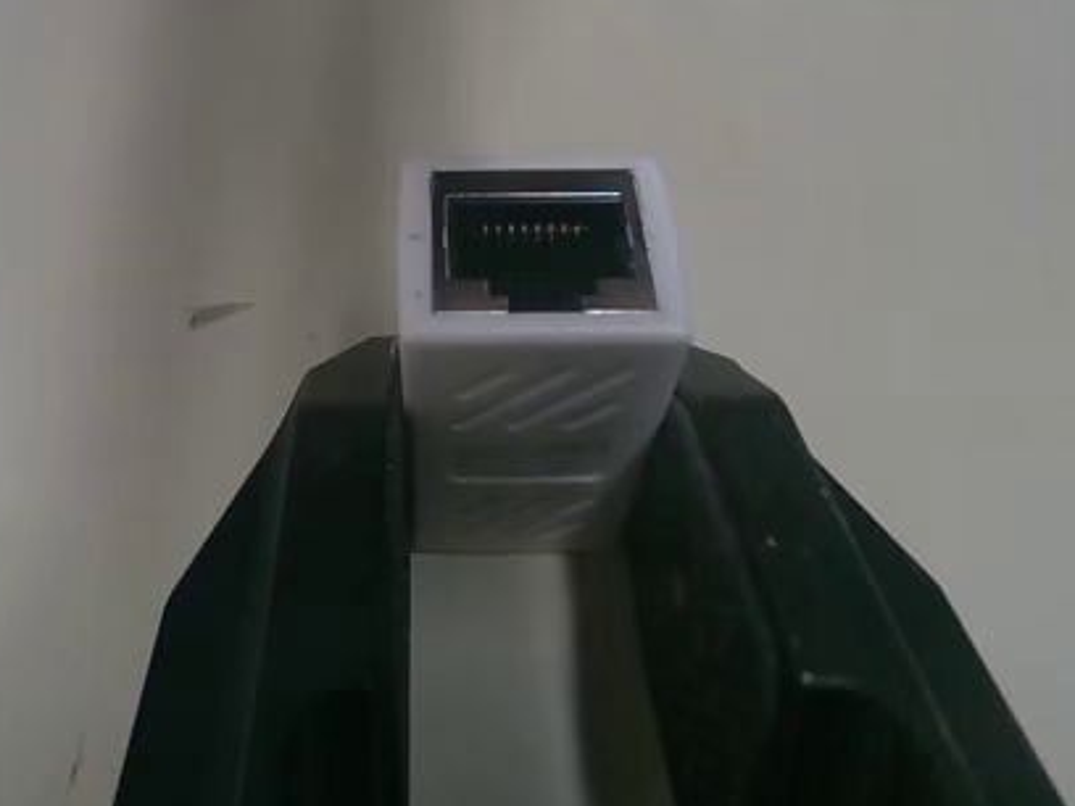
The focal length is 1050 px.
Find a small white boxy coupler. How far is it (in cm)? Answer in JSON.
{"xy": [536, 277], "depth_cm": 7.6}
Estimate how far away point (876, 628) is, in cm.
6.2
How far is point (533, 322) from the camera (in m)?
0.073
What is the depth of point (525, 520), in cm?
8.8
